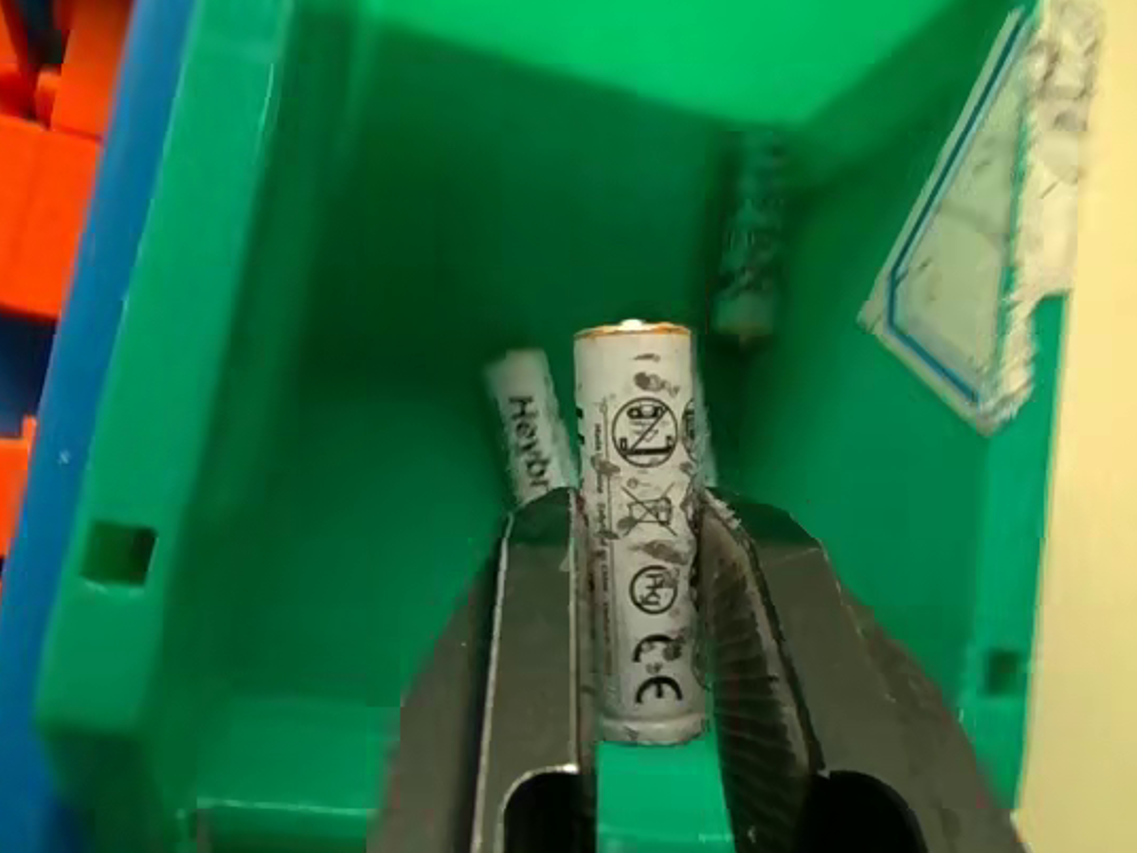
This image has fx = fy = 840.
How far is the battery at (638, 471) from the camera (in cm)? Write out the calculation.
Actual size ≈ 4.8 cm
Opposite edges: (632, 322), (649, 743)
Apparent size = √((649 − 632)² + (743 − 322)²) = 421 px
Distance = focal length × actual size ÷ apparent size = 840 × 4.8 ÷ 421 = 9.6 cm
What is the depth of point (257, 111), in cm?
9.3
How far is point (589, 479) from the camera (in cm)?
9.9
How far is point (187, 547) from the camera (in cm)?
9.0
